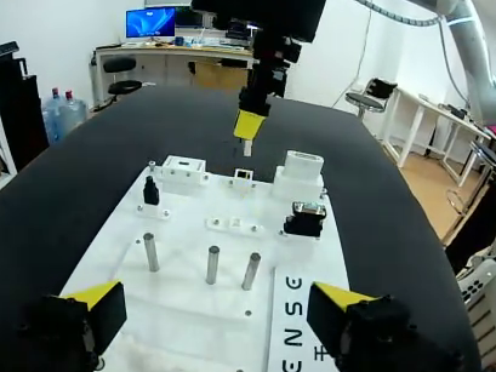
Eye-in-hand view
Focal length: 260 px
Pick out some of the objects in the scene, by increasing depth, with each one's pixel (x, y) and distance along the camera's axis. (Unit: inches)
- metal peg: [255, 258]; 7.0 in
- metal peg: [214, 251]; 7.1 in
- metal peg: [149, 242]; 7.4 in
- black plastic part: [302, 222]; 9.5 in
- black plastic part: [150, 192]; 10.1 in
- brown cardboard box: [207, 74]; 63.2 in
- black chair: [114, 66]; 77.6 in
- computer monitor: [149, 22]; 95.4 in

